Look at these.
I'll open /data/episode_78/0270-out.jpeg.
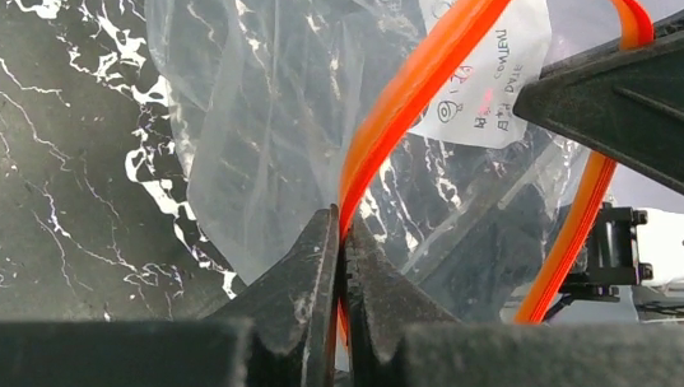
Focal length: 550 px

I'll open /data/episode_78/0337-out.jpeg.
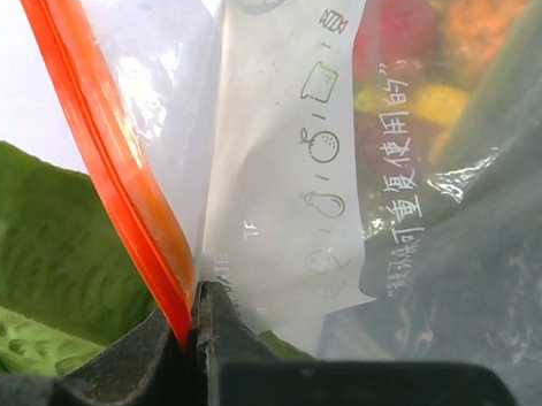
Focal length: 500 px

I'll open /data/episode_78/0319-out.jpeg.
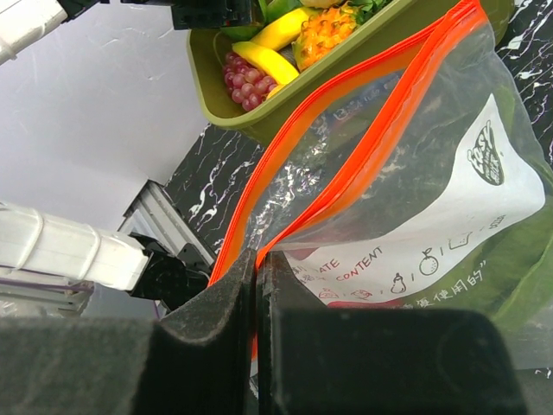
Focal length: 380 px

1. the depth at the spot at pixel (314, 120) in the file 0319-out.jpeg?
around 18.9 cm
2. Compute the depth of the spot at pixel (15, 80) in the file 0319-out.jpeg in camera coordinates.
around 55.5 cm
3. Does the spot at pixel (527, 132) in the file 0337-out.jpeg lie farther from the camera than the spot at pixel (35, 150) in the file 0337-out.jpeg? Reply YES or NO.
NO
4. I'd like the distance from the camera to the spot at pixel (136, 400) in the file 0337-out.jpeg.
around 6.2 cm
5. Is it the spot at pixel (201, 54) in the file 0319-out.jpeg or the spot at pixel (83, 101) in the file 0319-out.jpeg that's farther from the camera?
the spot at pixel (83, 101) in the file 0319-out.jpeg
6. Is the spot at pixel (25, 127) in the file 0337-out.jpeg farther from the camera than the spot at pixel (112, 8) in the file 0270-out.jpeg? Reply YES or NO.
YES
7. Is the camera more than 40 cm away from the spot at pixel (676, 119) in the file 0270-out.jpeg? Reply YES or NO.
NO
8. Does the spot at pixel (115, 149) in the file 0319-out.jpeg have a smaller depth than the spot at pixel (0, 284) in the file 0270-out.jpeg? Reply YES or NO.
NO
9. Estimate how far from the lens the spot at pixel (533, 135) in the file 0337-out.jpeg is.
around 32.9 cm
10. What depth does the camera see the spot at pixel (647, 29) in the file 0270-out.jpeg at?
around 19.1 cm
